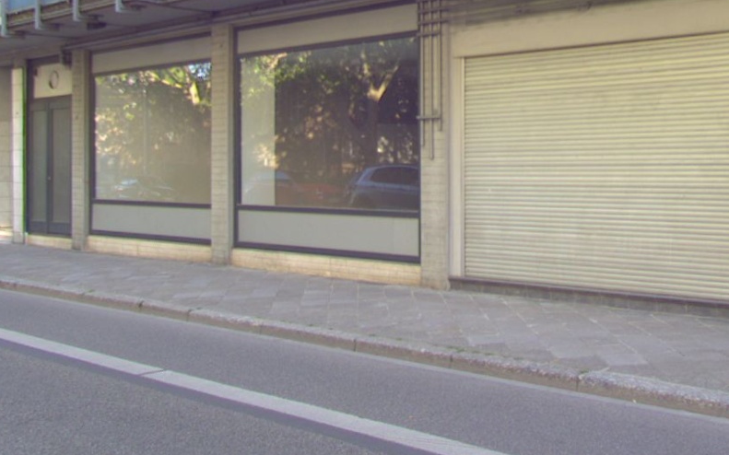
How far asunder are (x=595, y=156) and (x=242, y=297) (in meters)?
4.26

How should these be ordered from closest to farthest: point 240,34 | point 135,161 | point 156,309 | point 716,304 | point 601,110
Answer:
1. point 716,304
2. point 601,110
3. point 156,309
4. point 240,34
5. point 135,161

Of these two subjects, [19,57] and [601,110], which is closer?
[601,110]

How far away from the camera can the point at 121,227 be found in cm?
1532

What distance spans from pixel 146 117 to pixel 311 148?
408 centimetres

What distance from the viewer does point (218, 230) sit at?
1333 centimetres

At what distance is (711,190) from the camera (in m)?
8.35

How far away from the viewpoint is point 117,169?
1635 centimetres

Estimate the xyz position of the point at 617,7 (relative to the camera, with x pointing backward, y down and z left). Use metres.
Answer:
(-8.83, -2.11, -2.50)

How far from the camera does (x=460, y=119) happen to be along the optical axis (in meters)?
10.3

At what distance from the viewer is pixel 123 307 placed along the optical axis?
10848mm

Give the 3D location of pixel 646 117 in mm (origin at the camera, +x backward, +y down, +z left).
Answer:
(-8770, -1043, -2743)

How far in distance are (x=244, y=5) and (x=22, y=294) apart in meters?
4.79

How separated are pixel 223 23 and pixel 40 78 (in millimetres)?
5742

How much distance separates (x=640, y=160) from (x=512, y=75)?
5.73 ft

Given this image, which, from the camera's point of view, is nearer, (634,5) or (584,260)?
(634,5)

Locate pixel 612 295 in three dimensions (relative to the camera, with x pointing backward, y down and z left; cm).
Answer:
(-904, 64, -245)

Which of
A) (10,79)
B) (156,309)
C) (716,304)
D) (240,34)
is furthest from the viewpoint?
(10,79)

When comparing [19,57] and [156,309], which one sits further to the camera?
[19,57]

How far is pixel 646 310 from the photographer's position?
8.79m

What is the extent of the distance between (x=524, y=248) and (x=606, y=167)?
4.29ft

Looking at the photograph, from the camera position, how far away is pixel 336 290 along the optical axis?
10.9m

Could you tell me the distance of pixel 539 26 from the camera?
951 centimetres
